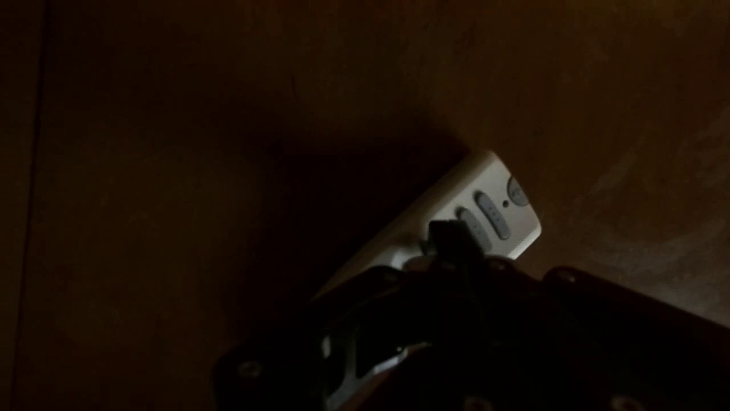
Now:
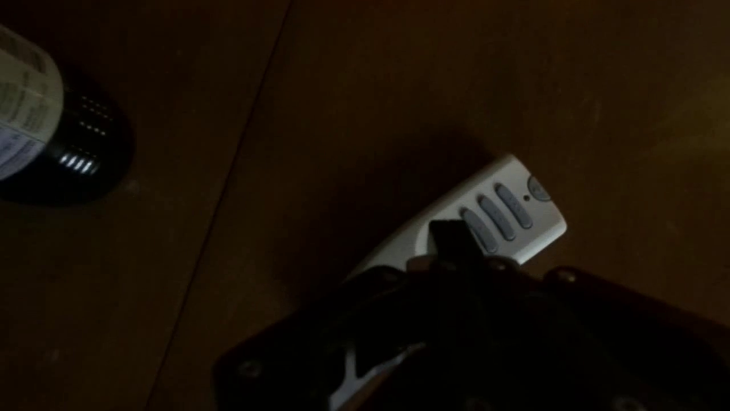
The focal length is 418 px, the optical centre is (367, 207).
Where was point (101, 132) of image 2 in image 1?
out of view
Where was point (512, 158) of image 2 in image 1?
moved
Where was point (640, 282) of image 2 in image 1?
[563, 116]
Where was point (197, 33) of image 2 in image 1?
out of view
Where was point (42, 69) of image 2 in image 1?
out of view
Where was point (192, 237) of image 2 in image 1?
[16, 105]
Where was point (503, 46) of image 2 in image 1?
out of view
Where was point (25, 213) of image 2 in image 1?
out of view
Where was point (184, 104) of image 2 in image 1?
out of view
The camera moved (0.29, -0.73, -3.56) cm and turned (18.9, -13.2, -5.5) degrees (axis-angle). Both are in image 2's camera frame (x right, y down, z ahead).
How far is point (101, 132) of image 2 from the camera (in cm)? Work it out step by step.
Match in image 1: out of view, so can't triangulate
Depth ≈ 20.6 cm
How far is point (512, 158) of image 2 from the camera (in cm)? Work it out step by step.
Match in image 1: it moved, so can't triangulate
Depth ≈ 21.5 cm
